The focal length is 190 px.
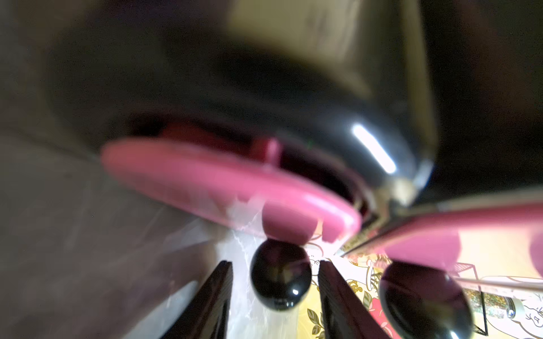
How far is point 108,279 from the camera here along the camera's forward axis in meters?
0.048

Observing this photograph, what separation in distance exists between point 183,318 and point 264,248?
0.129 ft

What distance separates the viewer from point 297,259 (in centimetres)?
8.9

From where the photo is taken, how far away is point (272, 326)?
229mm

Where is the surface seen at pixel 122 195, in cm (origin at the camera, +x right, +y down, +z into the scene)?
(-3.9, 0.8, 5.0)

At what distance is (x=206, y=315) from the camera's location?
0.224ft

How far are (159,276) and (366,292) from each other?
0.668 m

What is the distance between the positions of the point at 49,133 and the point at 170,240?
44 millimetres

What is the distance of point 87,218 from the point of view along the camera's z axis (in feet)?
0.140

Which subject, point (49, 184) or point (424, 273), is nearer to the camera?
point (49, 184)

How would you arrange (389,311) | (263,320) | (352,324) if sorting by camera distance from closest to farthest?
(352,324), (389,311), (263,320)

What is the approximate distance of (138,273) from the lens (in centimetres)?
5.6

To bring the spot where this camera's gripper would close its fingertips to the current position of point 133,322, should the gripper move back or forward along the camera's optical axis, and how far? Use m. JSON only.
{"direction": "back", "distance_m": 0.040}

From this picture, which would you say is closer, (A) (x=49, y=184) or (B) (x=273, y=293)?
(A) (x=49, y=184)

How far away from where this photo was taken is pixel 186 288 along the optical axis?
7.6 cm

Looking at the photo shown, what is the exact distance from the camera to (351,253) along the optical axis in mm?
84

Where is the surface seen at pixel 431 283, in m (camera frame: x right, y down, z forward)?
(0.059, 0.042, 0.071)

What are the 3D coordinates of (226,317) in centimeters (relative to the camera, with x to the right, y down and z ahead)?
(-2.2, 6.9, 9.1)

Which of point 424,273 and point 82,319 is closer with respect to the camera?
point 82,319

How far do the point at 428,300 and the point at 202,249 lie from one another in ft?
0.297

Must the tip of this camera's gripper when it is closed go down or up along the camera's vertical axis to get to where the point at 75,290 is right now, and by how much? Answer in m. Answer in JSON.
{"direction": "up", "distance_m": 0.024}

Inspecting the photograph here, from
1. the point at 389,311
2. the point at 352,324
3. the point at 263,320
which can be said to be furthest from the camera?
the point at 263,320

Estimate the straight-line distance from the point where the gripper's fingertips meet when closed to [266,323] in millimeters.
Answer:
147

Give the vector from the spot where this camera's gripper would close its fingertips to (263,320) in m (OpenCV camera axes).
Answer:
(-0.010, 0.093, 0.090)

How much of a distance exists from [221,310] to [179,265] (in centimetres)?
3.1

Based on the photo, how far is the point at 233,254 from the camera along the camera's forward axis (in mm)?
115
